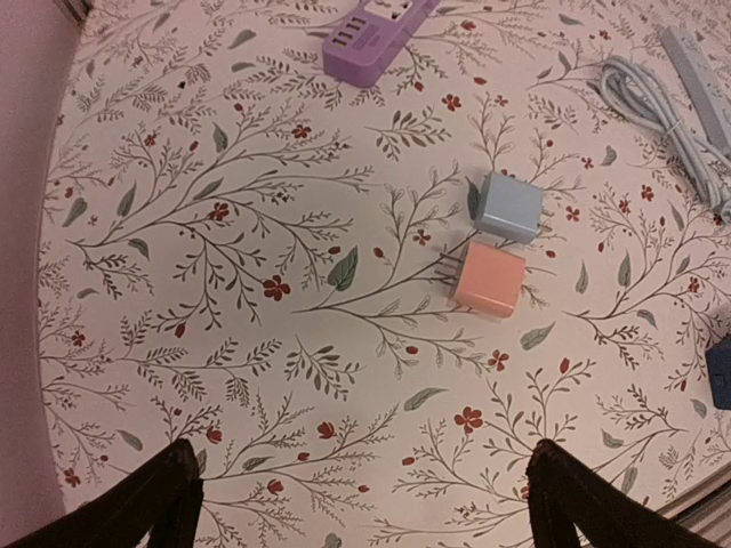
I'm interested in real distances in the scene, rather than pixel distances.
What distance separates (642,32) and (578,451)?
1.558ft

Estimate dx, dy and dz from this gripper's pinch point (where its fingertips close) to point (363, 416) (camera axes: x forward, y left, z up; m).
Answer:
(0.158, -0.001, -0.048)

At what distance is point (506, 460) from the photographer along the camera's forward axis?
24.2 cm

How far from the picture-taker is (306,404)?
25.3 centimetres

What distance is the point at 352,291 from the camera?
26.9 cm

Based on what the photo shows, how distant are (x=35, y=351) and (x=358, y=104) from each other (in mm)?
358

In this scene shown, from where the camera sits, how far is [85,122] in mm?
307

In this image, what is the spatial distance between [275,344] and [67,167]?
0.274m

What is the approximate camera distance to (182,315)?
0.266m

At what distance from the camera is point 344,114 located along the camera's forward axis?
0.300 metres

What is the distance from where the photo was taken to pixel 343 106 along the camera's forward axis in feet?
0.989

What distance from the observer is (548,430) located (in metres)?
0.245

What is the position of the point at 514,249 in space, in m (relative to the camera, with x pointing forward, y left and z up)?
(0.275, -0.113, 0.014)

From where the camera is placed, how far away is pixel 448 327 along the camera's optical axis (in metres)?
0.263

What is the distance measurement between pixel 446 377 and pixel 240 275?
162 mm

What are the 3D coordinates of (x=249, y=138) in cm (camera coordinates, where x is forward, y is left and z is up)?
(29.6, 9.1, 10.5)

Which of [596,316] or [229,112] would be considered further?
[229,112]

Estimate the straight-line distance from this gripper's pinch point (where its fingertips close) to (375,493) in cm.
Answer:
17.9

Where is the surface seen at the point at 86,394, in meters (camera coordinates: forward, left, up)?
(0.252, 0.224, -0.103)

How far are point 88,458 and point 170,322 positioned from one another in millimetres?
145

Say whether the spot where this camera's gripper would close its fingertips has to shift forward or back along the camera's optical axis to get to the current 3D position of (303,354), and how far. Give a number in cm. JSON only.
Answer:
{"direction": "forward", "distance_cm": 16.7}

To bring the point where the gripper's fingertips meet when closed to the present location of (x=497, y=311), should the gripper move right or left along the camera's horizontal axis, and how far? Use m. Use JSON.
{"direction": "right", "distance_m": 0.088}

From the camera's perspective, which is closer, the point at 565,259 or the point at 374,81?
the point at 565,259

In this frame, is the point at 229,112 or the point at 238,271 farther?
the point at 229,112

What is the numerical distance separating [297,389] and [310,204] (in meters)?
0.133
